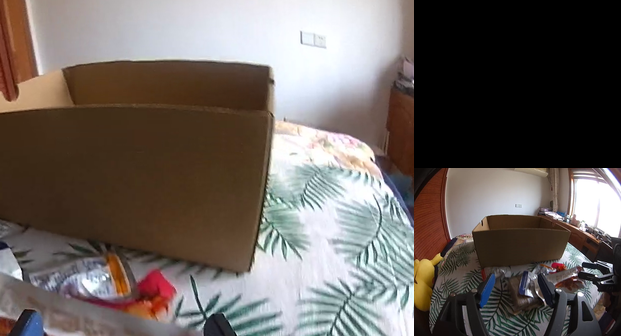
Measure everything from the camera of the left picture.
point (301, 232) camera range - 277 millimeters
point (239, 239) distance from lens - 211 millimeters
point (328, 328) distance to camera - 182 millimeters
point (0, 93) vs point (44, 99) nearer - Point (0, 93)
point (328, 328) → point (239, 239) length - 91 millimeters
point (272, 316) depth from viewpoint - 191 millimeters
